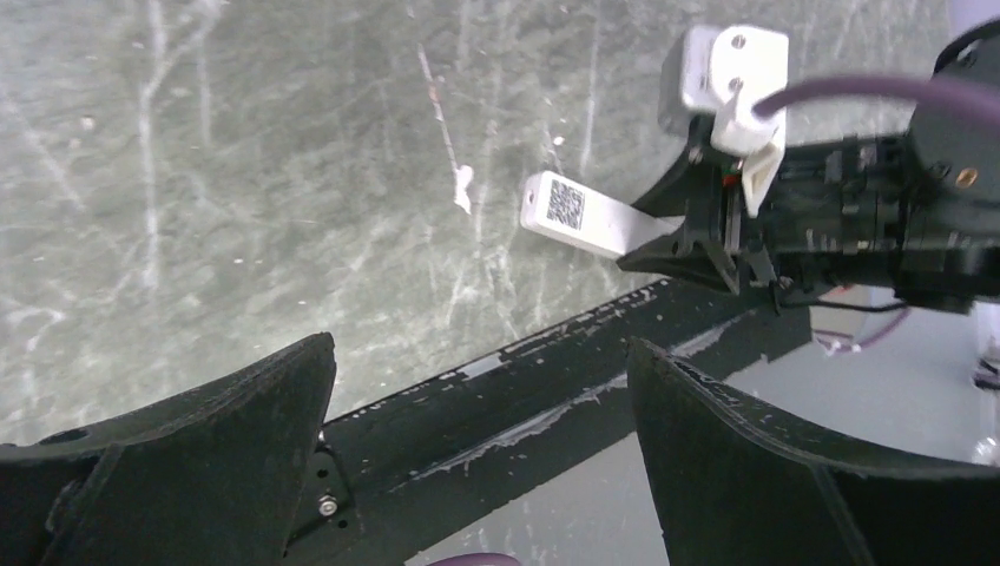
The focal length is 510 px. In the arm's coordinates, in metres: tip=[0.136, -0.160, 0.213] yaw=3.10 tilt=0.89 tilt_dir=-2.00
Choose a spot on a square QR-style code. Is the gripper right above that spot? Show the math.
Square QR-style code: at (564, 212)
Where the gripper would land: (359, 287)
Error right in the picture ≈ 0.114 m
Error up in the picture ≈ 0.049 m
Picture right, in the arm's axes = (cos(yaw), sin(yaw)) = (cos(3.10), sin(3.10)) = (-0.999, 0.042)
Picture up, in the arm's axes = (-sin(yaw), cos(yaw)) = (-0.042, -0.999)
Move = error right · picture right + error up · picture up = 0.114 · (-0.999, 0.042) + 0.049 · (-0.042, -0.999) = (-0.116, -0.044) m
Goal = tip + move = (0.136, -0.160) + (-0.116, -0.044) = (0.020, -0.204) m
Distance to move = √((-0.116)² + (-0.044)²) = 0.124 m
Lined up (within 0.02 m)? 0.124 ≥ 0.02, so no
